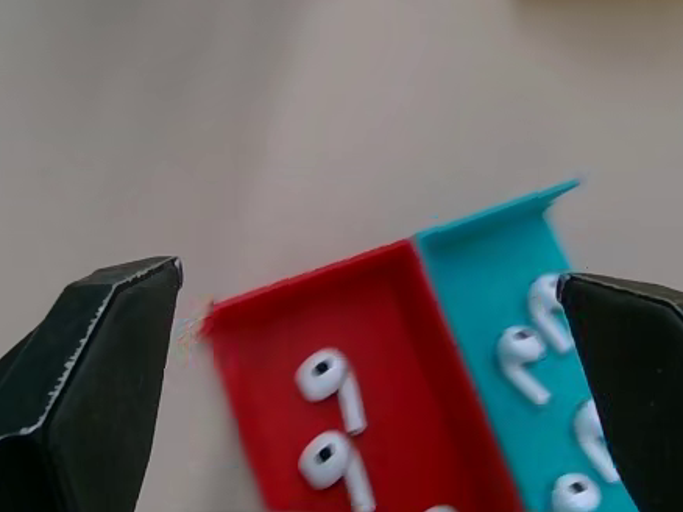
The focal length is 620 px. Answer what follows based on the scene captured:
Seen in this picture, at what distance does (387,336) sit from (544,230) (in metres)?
0.075

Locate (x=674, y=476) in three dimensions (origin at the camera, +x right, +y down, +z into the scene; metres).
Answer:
(0.040, 0.026, 0.074)

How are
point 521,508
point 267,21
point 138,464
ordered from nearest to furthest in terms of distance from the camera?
point 138,464 < point 521,508 < point 267,21

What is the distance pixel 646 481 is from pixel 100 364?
0.069 m

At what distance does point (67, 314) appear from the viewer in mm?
71

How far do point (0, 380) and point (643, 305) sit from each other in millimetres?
76

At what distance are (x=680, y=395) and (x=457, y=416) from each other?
5.18 inches

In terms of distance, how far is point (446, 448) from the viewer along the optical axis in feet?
0.665

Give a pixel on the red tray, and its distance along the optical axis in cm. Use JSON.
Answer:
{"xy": [354, 384], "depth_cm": 19.9}

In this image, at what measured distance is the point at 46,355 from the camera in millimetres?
65

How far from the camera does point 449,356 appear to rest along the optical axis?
0.196 meters

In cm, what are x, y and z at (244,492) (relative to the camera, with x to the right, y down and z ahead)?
(-3.0, 7.3, 19.0)

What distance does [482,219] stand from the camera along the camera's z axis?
0.209 m

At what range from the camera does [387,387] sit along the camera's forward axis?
204 millimetres

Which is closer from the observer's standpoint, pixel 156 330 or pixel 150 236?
pixel 156 330

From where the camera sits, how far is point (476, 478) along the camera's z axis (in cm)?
19.9

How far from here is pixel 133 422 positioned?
0.077m

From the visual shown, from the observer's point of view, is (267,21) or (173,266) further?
(267,21)
